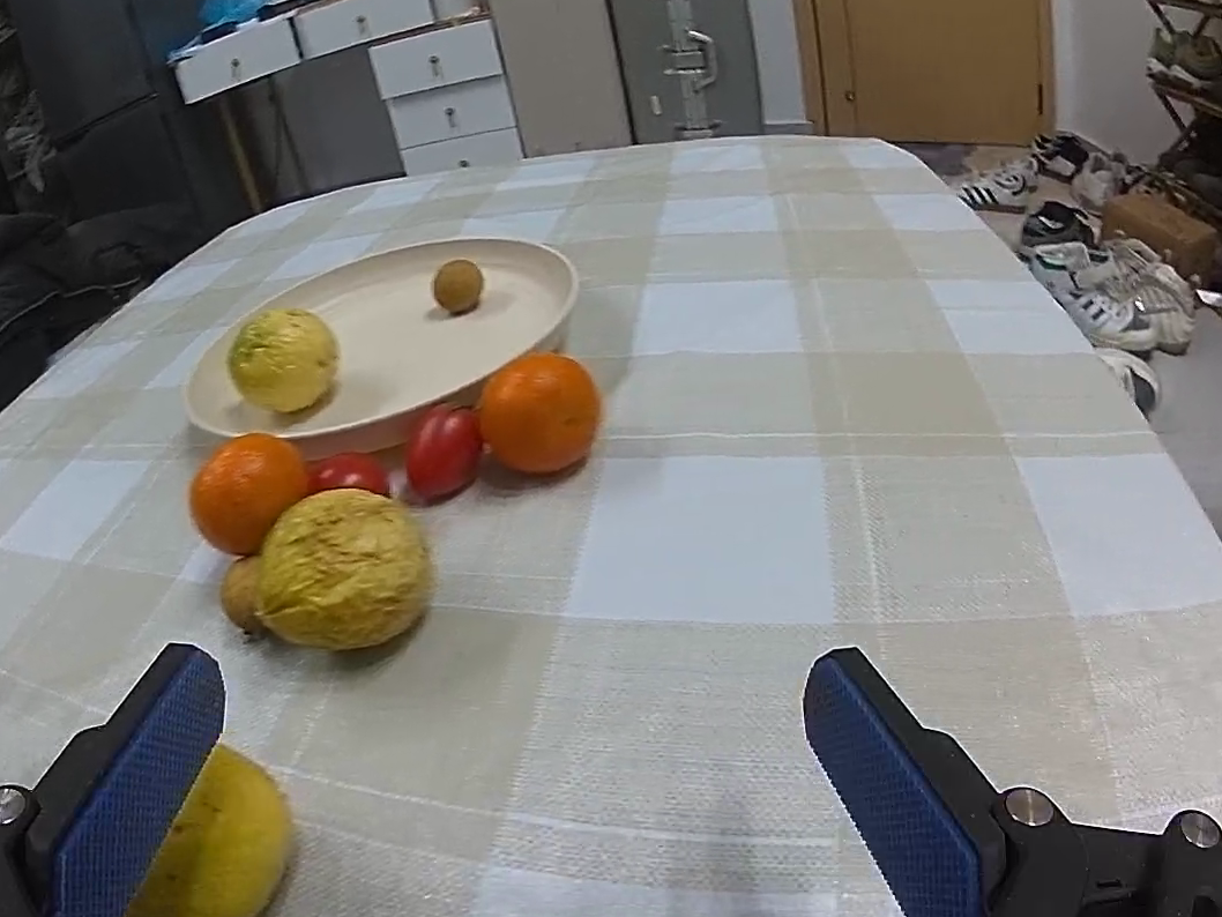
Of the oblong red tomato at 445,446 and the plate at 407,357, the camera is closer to the oblong red tomato.
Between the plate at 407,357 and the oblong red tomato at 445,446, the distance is 11 centimetres.
